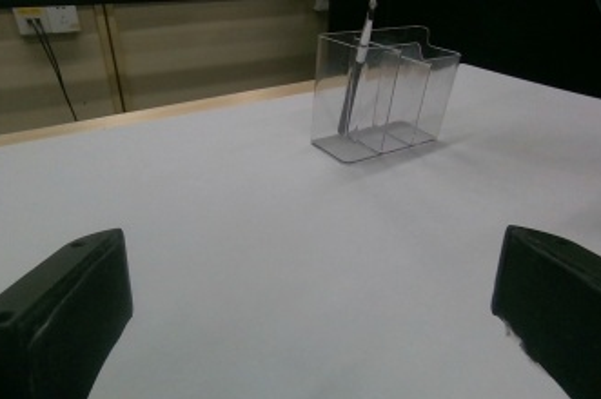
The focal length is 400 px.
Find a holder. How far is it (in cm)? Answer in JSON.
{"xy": [380, 95], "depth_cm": 33.1}
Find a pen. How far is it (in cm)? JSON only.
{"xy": [353, 77], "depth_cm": 31.5}
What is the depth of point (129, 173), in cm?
33.5
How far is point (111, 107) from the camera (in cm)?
142.3
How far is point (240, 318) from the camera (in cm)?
21.0
